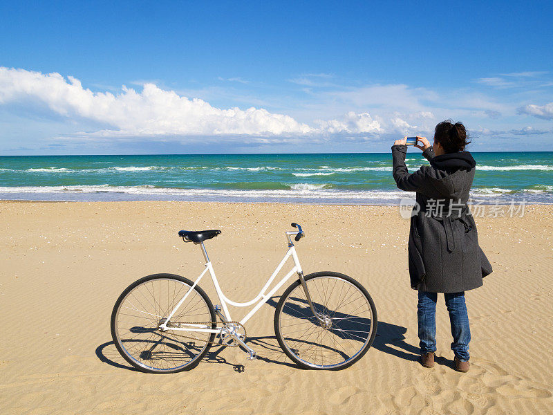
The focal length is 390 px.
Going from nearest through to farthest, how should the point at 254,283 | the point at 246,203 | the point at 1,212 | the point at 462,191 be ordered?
the point at 462,191
the point at 254,283
the point at 1,212
the point at 246,203

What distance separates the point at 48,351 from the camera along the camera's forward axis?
387 cm

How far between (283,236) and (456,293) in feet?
22.9

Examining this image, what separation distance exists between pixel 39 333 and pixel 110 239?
5.69 m

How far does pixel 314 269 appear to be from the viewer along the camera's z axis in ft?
23.0

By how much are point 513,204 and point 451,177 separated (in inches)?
710

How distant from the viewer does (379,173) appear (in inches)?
1527

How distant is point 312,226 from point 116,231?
226 inches

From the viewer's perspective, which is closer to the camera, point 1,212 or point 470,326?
point 470,326

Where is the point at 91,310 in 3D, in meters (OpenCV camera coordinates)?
(-2.41, 1.34, 5.03)

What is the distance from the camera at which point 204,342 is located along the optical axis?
3.41 metres

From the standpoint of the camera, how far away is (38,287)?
5941 millimetres

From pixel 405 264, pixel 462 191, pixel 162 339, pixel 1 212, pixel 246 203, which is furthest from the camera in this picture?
pixel 246 203

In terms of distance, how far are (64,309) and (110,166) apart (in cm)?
6183

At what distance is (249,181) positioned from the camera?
32844 millimetres

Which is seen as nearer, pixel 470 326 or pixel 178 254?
pixel 470 326

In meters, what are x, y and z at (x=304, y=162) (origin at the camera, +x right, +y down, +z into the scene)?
(4.78, -7.61, 65.88)

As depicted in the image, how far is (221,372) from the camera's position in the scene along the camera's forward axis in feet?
11.1

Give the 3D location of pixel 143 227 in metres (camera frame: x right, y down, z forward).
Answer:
(-4.03, 0.60, 11.70)

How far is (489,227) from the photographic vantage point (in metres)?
11.6

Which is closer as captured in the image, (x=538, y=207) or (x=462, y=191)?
(x=462, y=191)

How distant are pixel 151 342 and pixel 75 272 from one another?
3.69 meters

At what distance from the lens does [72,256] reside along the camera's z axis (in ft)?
26.0
